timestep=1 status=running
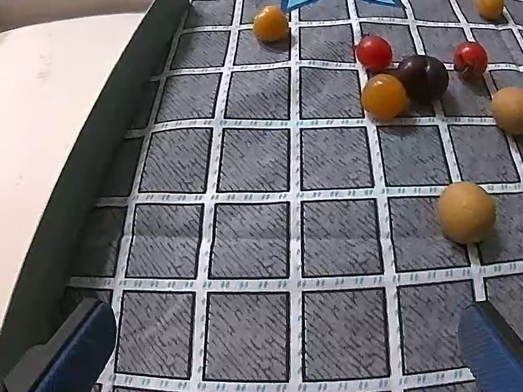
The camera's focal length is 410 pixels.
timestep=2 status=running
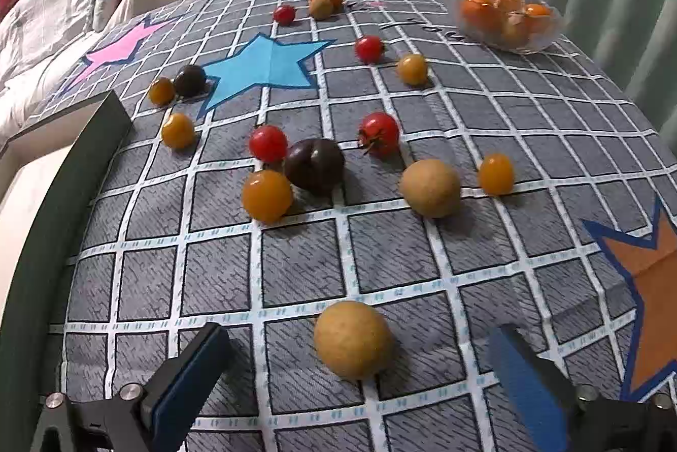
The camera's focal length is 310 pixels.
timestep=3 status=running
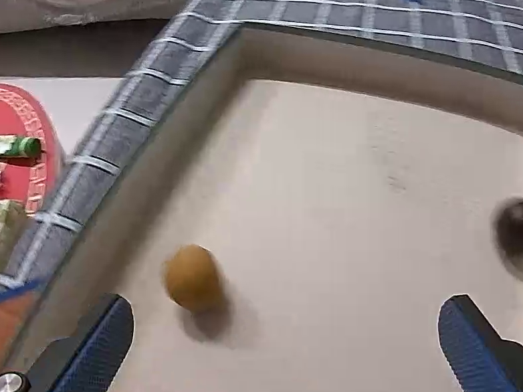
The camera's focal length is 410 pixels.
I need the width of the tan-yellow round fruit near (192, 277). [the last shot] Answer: Close to 2.3 centimeters.
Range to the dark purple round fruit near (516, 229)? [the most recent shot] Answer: Around 17.0 centimeters.
